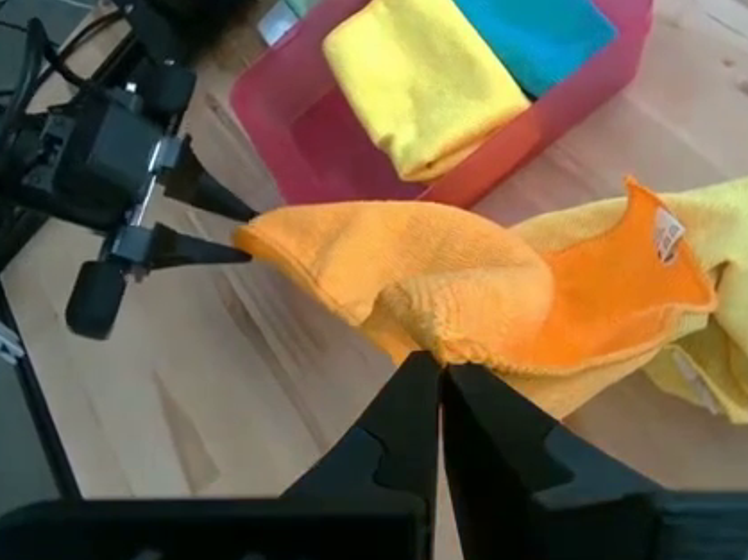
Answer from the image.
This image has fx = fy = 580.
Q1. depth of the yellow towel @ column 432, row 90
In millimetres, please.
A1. Approx. 394 mm.

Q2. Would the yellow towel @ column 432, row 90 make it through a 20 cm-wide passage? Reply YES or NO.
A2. YES.

